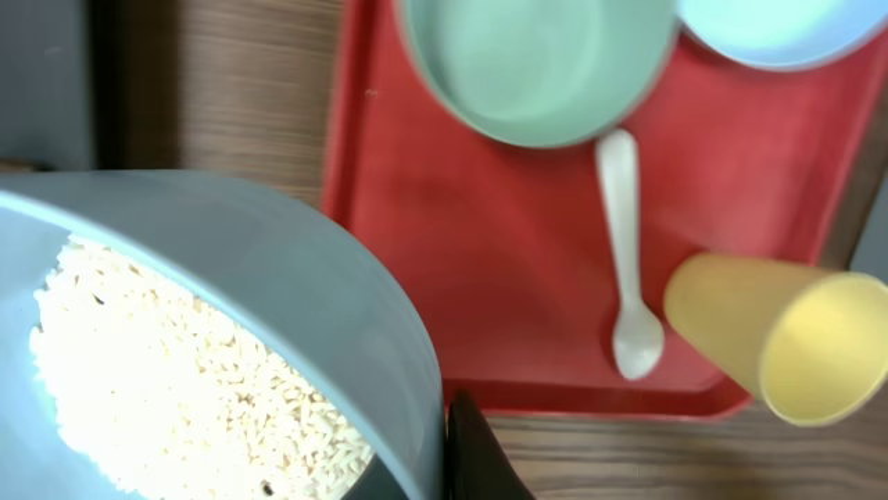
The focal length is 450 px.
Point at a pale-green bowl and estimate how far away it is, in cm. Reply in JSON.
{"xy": [537, 67], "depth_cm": 22.9}
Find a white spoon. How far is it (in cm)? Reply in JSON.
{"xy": [640, 328], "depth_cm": 27.3}
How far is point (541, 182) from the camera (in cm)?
24.8
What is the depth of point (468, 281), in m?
0.255
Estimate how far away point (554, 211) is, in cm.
25.3
